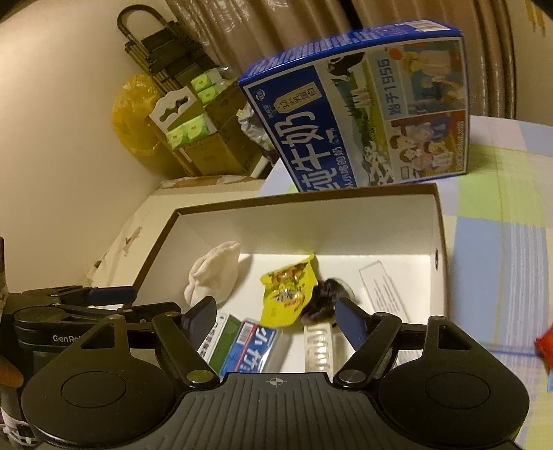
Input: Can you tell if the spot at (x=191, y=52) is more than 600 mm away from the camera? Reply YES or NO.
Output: YES
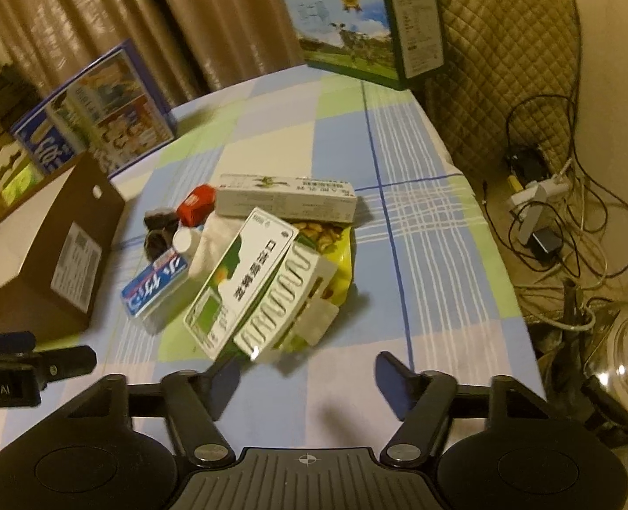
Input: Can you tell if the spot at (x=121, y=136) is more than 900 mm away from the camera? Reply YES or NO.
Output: NO
